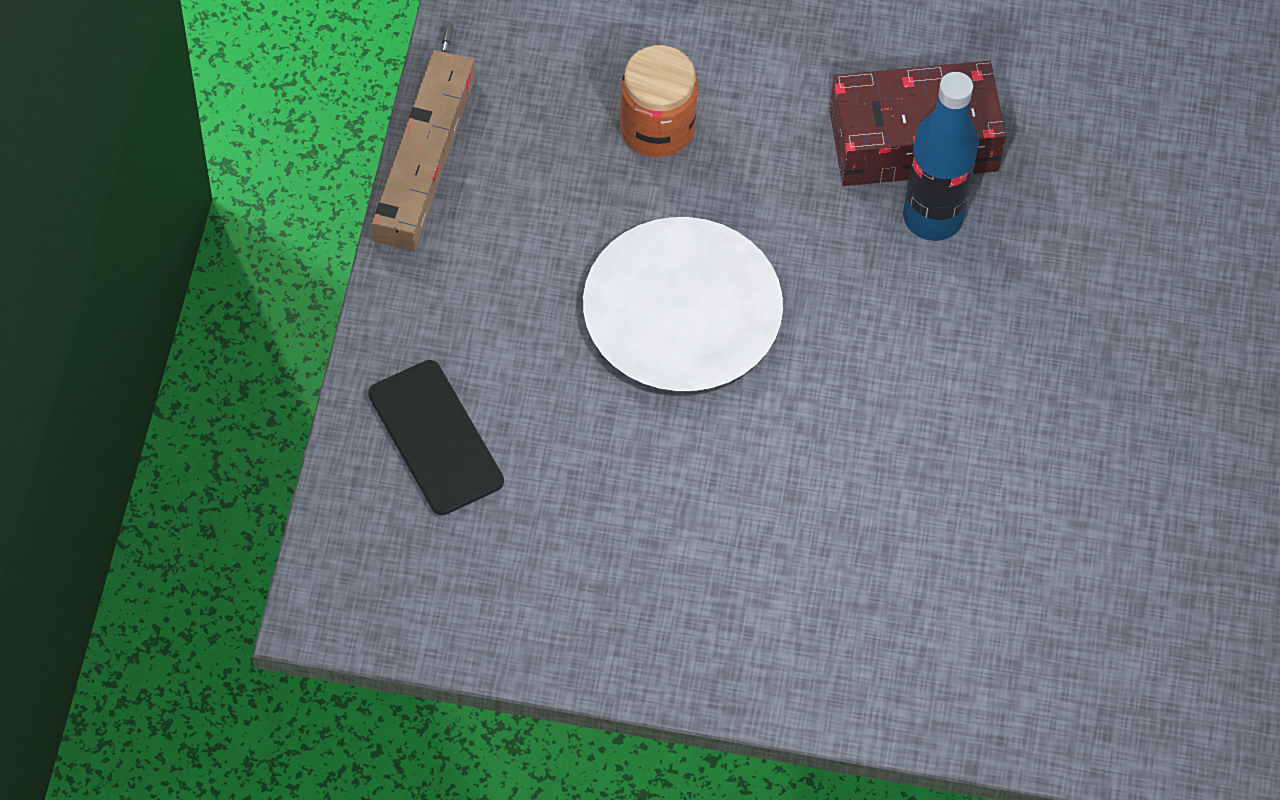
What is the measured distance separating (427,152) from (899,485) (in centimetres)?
56.5

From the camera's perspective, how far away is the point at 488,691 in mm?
3319

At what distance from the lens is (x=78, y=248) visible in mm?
3897

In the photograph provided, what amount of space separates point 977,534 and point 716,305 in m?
0.34

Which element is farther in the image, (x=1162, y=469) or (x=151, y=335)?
(x=151, y=335)

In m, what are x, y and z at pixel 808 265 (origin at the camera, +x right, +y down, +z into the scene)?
(0.163, -0.130, 3.535)

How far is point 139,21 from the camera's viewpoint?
4002 mm

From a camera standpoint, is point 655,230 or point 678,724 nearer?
point 678,724

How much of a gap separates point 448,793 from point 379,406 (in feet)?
2.93

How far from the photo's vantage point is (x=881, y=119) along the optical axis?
3.54m

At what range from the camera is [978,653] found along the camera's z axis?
3.35 metres

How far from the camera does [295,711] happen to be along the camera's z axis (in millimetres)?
4261

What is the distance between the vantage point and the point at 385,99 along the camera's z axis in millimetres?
4660

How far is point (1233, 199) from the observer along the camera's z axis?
11.746 feet

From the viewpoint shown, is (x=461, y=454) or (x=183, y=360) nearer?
(x=461, y=454)

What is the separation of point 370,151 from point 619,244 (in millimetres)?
1158

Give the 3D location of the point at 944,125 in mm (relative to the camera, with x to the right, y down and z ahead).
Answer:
(283, -255, 3396)

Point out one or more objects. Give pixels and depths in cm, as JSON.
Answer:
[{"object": "bottle", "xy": [942, 163], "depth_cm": 342.8}, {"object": "box", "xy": [895, 115], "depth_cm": 353.9}]
